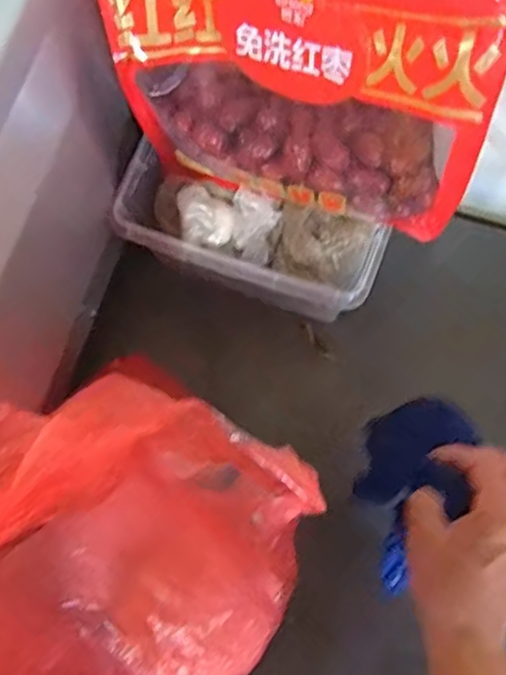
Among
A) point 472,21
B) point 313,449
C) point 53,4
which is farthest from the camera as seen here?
point 313,449

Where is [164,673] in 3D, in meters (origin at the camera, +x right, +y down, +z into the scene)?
(-0.061, 0.231, 0.436)

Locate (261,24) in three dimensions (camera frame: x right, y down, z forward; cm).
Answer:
(0.5, -16.8, 34.1)

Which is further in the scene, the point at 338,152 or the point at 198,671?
the point at 198,671

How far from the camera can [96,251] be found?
48.2 centimetres

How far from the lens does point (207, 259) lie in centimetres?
45.9

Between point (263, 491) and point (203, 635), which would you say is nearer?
point (263, 491)

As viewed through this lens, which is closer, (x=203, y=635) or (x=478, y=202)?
(x=203, y=635)

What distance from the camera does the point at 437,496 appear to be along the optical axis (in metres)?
0.407

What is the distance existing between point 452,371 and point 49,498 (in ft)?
1.304

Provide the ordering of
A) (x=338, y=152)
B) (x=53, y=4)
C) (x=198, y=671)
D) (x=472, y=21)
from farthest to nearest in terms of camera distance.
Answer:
(x=198, y=671) > (x=338, y=152) > (x=53, y=4) > (x=472, y=21)

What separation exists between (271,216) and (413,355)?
187 mm

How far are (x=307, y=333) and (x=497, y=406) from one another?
0.572 ft

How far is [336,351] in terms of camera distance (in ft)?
1.816

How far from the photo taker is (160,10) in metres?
0.353

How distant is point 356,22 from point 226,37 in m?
0.077

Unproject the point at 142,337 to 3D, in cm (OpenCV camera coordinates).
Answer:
(-9.4, 0.0, 54.0)

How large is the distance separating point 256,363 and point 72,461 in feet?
1.011

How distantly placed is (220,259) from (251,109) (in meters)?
0.104

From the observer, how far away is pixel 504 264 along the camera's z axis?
22.41 inches

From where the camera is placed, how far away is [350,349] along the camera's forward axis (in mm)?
556

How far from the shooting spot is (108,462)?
266 mm

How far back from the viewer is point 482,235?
1.883 ft
